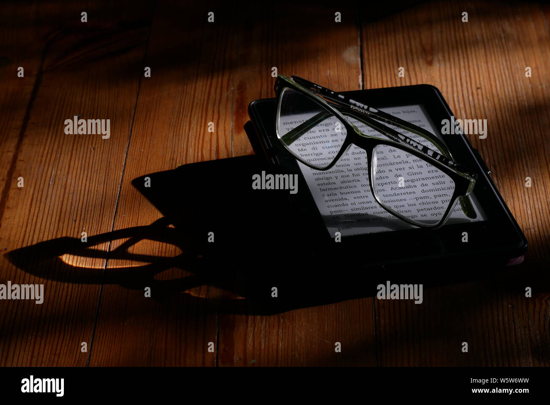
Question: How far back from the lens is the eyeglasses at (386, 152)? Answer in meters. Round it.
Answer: approx. 0.47m

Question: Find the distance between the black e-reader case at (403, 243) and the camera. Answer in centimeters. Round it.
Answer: approx. 43cm

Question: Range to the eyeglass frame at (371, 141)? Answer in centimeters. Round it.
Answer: approx. 45cm

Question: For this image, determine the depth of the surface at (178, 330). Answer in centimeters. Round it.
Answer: approx. 43cm

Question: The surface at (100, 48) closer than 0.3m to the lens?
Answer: nope

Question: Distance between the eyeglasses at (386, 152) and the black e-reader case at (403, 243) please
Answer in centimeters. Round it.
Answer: approx. 7cm

